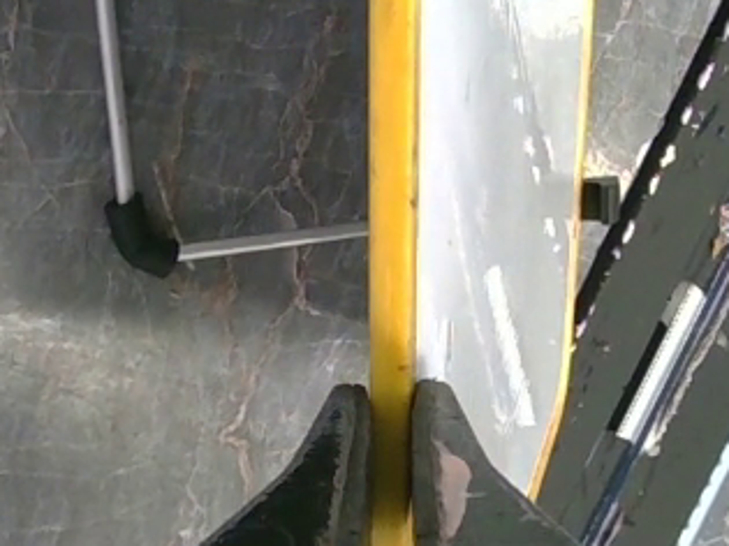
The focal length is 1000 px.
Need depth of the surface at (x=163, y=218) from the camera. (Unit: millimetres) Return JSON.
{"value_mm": 287}

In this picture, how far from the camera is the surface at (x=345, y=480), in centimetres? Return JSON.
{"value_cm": 10.3}

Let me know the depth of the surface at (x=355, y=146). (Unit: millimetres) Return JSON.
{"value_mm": 312}

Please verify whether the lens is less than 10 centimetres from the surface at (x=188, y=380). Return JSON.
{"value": false}

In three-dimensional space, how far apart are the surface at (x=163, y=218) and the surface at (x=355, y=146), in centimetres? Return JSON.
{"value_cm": 6.4}

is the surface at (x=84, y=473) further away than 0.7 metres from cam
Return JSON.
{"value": false}

